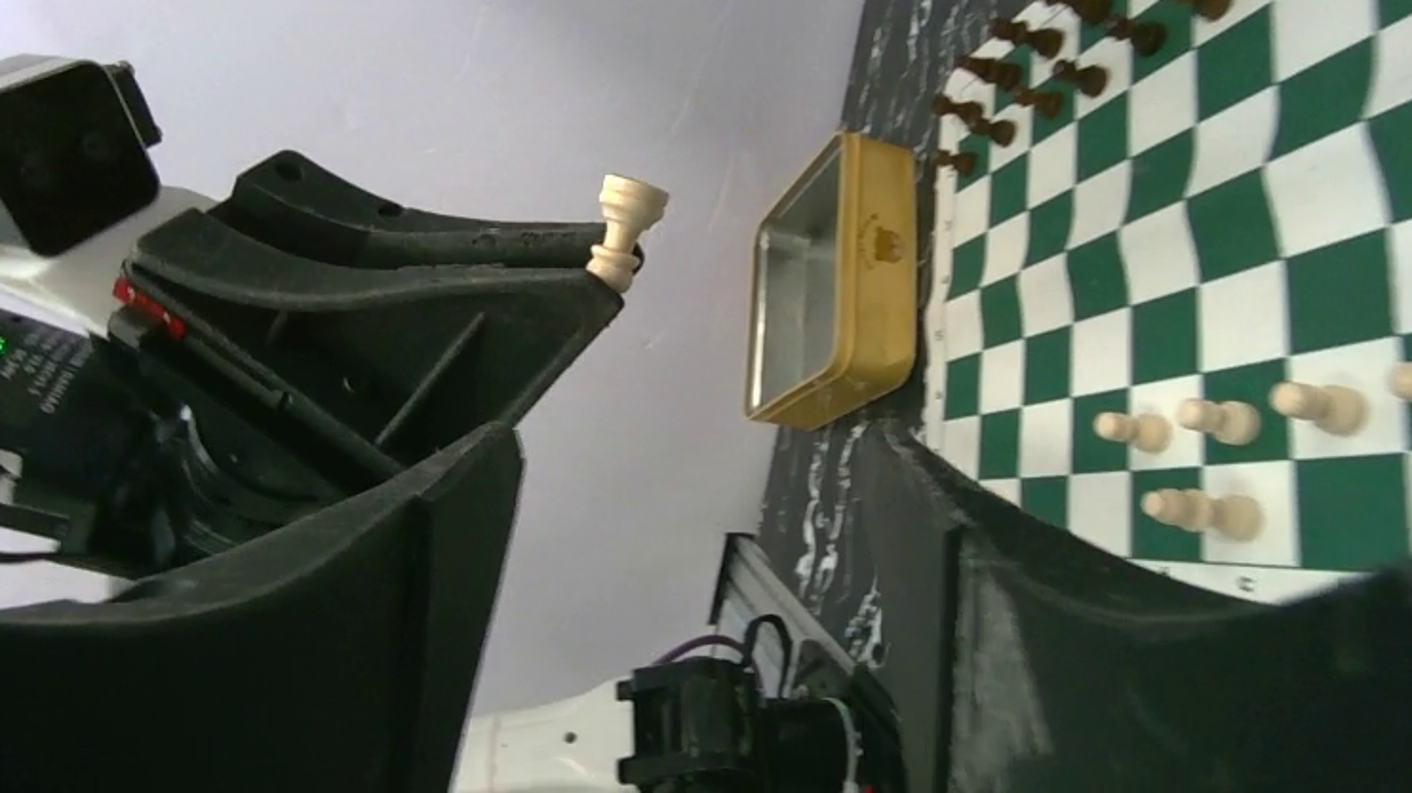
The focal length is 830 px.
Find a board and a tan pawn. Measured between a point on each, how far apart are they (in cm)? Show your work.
Board: at (1224, 234), depth ≈ 32.7 cm
Tan pawn: at (1224, 419), depth ≈ 30.0 cm
Gap across the image ≈ 7.3 cm
Depth gap = 32.7 − 30.0 = 2.7 cm
Straight-line distance = √(gap across the image² + depth gap²) = √(7.3² + 2.7²) = 7.8 cm
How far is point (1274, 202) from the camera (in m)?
0.307
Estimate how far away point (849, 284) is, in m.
0.545
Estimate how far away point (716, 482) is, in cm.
80.2
